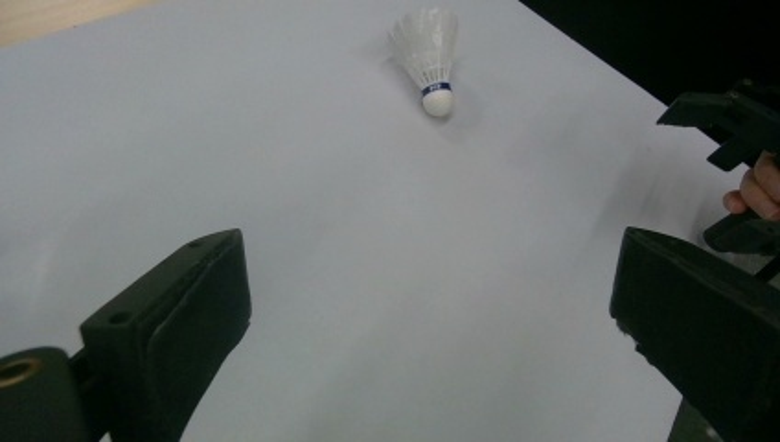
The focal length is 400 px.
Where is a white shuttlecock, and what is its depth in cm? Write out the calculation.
Location: (424, 34)
Endpoints: (396, 60), (451, 63)
Size in the image = sqrt((451 - 396)^2 + (63 - 60)^2) = 55 px
Physical size ≈ 4.8 cm
Depth = focal length * physical size / size in the image = 400 * 4.8 / 55 = 34.9 cm
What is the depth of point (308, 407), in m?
0.216
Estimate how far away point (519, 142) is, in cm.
35.4
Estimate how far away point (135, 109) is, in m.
0.275
